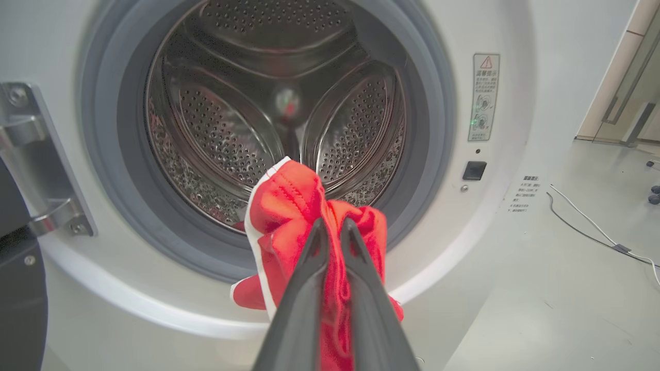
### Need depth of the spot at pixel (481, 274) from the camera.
Around 11.8 in.

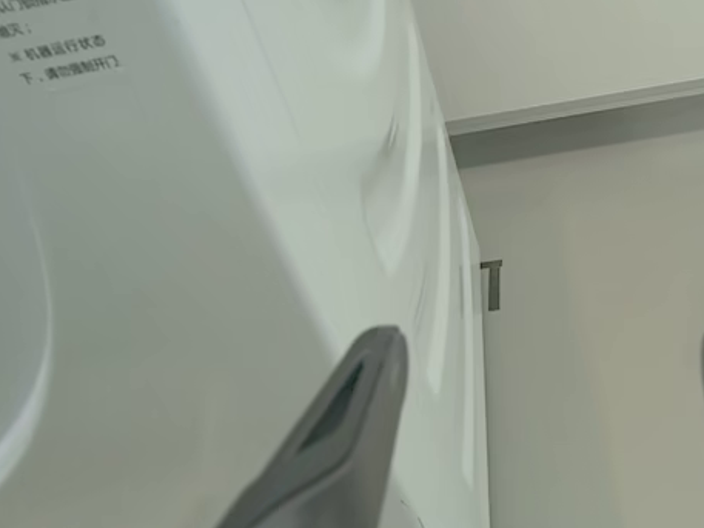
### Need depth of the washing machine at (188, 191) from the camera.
Around 9.8 in.

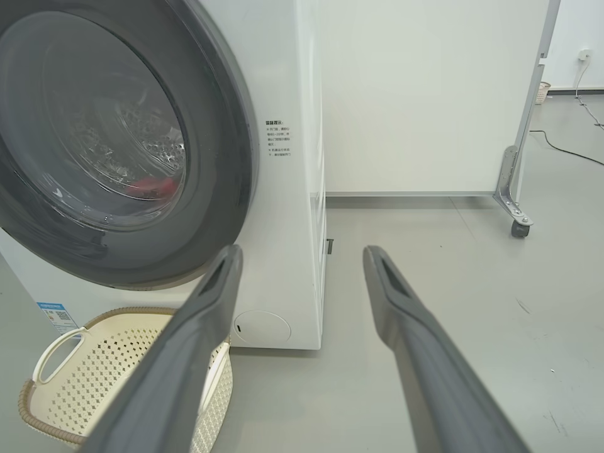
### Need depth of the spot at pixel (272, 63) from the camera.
Around 13.3 in.

